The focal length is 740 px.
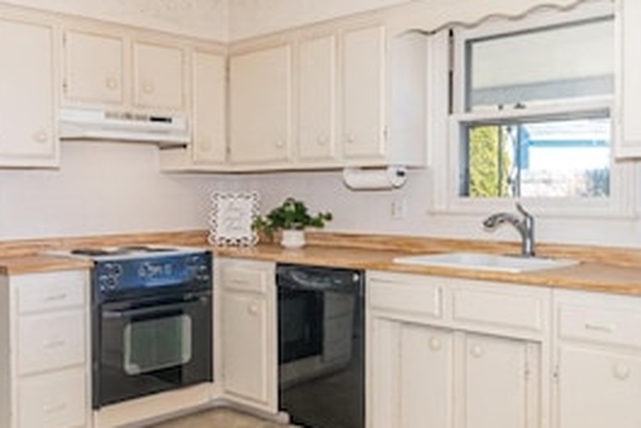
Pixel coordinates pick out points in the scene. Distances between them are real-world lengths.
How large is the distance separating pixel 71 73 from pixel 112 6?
49 cm

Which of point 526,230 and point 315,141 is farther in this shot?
point 315,141

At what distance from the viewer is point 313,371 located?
3.71m

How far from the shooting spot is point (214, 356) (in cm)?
416

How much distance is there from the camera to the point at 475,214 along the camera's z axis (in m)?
3.77

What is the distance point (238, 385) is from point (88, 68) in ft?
6.25

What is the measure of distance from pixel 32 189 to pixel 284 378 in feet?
5.67

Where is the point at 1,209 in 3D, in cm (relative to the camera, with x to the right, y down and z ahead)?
(-171, -3, 399)

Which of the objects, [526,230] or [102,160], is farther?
[102,160]

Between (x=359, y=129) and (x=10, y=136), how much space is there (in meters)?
1.75

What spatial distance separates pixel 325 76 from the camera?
4077mm

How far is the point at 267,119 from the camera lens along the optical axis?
173 inches

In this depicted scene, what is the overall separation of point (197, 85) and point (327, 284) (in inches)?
64.1

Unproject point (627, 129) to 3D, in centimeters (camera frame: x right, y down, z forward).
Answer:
(121, -33, 289)

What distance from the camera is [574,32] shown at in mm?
3454

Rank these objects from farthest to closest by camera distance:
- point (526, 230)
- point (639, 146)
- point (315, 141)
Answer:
point (315, 141), point (526, 230), point (639, 146)

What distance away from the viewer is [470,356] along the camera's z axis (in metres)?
3.11

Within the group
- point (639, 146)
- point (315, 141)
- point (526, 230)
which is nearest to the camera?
point (639, 146)

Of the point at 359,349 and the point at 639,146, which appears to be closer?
the point at 639,146

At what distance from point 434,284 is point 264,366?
1203 mm

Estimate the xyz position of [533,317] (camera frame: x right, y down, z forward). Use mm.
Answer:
(826, 403, 2845)

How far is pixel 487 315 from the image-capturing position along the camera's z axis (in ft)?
9.84

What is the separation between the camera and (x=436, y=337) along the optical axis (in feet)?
10.6
